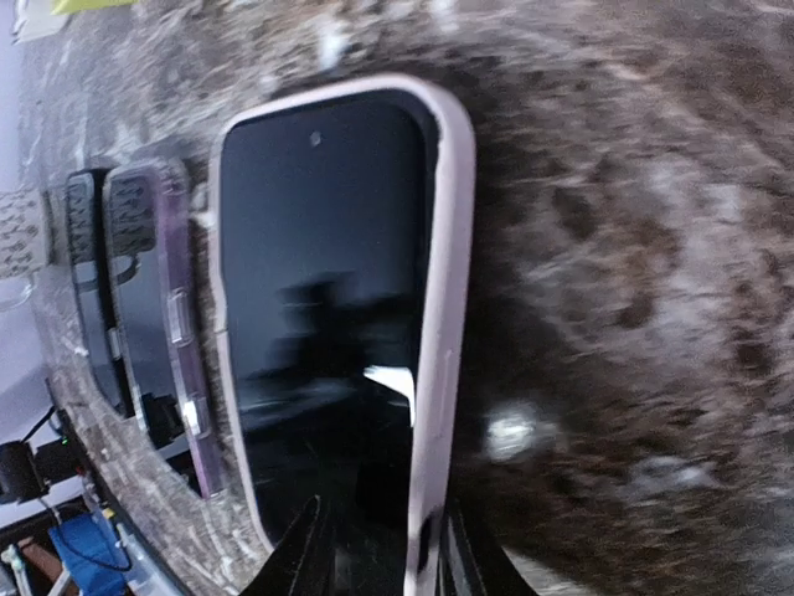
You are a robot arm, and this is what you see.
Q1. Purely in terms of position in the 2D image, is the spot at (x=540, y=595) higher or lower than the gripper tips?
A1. Lower.

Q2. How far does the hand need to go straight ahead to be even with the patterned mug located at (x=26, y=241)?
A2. 0.230 metres.

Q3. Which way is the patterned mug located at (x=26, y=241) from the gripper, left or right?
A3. Left.

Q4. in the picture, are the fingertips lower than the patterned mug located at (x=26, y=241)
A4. Yes.

